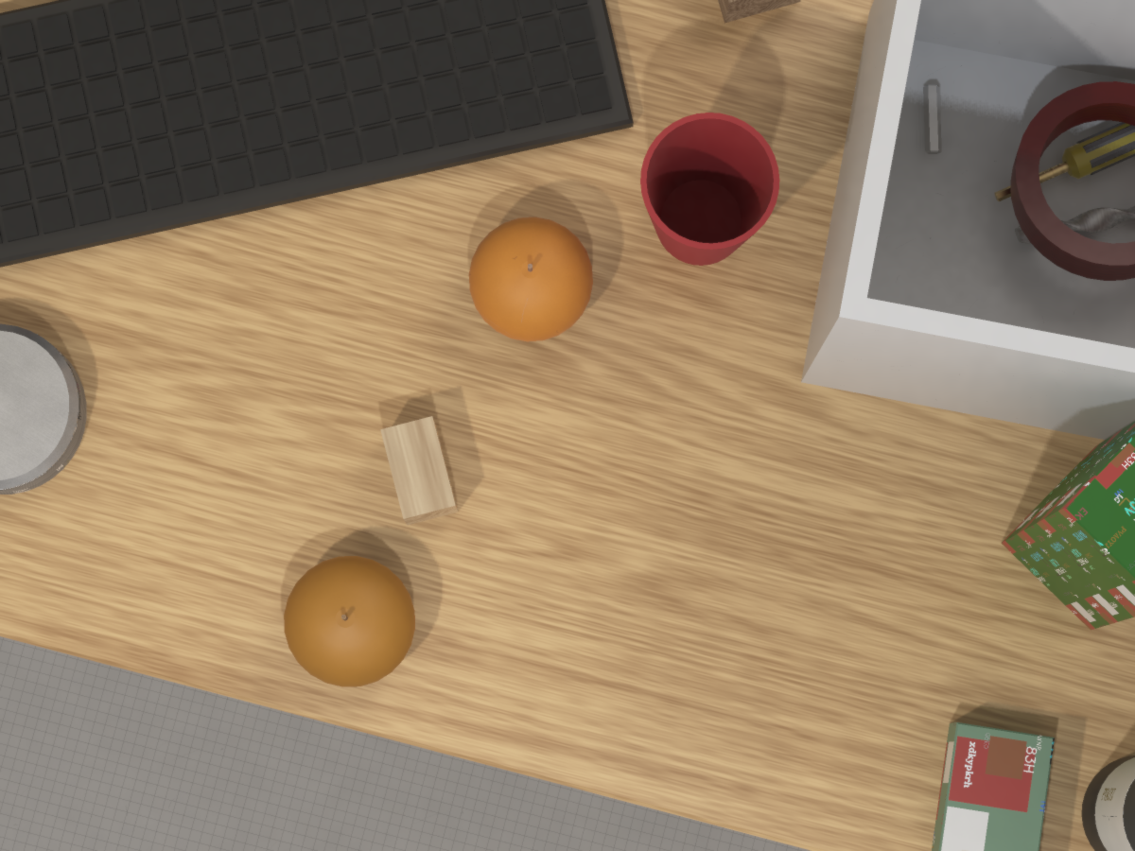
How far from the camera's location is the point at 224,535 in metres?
1.555

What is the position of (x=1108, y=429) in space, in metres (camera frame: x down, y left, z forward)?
(0.002, -0.273, 1.525)

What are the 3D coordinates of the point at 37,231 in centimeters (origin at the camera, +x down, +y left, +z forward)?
(-10.0, 27.4, 155.8)

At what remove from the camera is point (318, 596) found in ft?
4.904

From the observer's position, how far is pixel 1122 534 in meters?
1.359

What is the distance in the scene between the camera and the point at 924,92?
1576 millimetres

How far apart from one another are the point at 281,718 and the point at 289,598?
974 mm

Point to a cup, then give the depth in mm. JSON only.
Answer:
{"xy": [708, 186], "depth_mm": 1573}

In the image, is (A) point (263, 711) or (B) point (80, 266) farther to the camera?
(A) point (263, 711)

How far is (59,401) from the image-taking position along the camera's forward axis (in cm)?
152.8

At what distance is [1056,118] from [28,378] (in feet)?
1.769

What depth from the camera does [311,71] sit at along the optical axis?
1.567m

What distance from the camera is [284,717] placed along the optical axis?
2.468 m

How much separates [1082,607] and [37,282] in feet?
1.847

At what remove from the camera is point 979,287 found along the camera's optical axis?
1.568 m

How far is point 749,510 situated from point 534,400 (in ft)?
0.409

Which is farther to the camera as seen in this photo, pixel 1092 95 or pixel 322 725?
pixel 322 725
